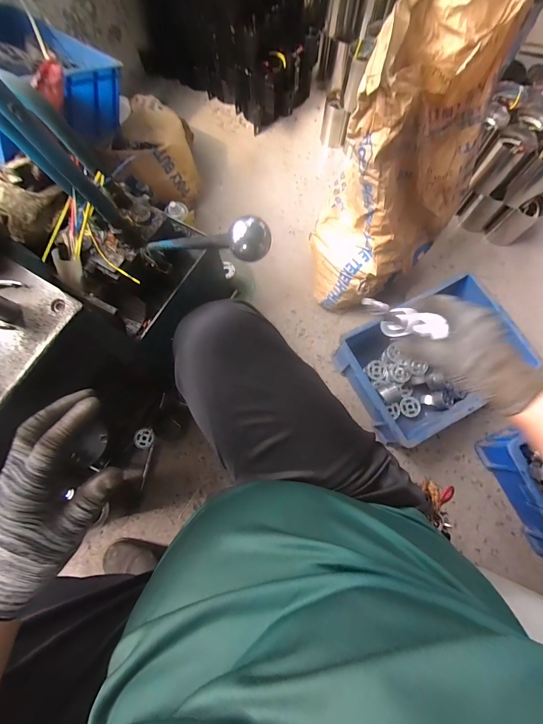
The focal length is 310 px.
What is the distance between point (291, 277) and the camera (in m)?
0.941

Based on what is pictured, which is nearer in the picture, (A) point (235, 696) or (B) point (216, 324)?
(A) point (235, 696)

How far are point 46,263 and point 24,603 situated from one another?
0.542 metres

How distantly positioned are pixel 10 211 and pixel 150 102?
0.536 metres

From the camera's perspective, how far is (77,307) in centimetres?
44.8

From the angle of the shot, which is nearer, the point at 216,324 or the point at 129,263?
the point at 216,324

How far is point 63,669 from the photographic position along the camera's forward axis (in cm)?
33.8

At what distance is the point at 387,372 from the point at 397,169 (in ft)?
1.505

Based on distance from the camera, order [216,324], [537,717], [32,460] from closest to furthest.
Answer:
[537,717] < [32,460] < [216,324]

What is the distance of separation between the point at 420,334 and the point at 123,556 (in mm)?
797

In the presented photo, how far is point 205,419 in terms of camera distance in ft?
1.362

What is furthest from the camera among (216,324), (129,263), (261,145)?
(261,145)

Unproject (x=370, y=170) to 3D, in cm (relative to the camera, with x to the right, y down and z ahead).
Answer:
(17.6, -34.1, 55.1)

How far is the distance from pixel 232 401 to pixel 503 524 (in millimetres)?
796

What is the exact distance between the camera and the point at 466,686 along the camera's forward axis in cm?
14.1

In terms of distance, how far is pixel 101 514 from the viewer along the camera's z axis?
0.660 m

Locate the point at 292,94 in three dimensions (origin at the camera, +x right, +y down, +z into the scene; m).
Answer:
(0.070, -0.901, 1.042)

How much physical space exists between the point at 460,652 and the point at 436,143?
0.789 metres

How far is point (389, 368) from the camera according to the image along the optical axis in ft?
2.676

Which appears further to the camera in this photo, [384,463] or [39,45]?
[39,45]

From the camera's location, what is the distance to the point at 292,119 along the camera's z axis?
3.602ft

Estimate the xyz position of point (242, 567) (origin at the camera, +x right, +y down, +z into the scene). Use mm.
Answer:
(-24, 175, 264)

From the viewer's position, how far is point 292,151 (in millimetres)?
1066
